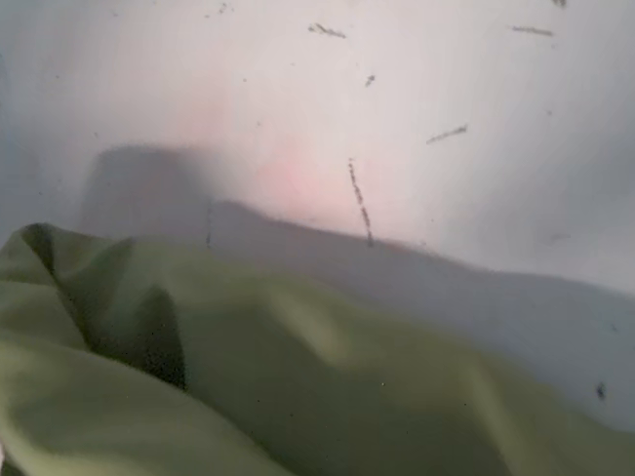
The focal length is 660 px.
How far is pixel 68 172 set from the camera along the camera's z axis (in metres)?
0.218

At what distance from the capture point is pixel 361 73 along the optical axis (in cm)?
14.2

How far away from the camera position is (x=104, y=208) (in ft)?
0.674

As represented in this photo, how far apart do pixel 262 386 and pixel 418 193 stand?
47 mm

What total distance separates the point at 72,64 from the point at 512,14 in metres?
0.147

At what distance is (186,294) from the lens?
0.154 meters

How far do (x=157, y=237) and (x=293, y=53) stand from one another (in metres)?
0.062

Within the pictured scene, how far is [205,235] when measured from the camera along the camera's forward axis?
0.576ft

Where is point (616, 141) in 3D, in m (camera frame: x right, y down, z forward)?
(0.051, -0.015, 0.103)

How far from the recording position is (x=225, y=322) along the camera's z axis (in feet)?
0.482

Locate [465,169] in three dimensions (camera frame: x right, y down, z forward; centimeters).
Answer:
(2.9, -1.2, 12.4)

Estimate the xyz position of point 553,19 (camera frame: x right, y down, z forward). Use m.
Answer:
(0.043, -0.037, 0.110)

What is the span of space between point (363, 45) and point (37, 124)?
130 millimetres

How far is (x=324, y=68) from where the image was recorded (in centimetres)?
14.9

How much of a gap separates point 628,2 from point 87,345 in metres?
0.131

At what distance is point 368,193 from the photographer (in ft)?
0.460

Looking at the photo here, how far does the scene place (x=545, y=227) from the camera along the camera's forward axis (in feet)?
0.368
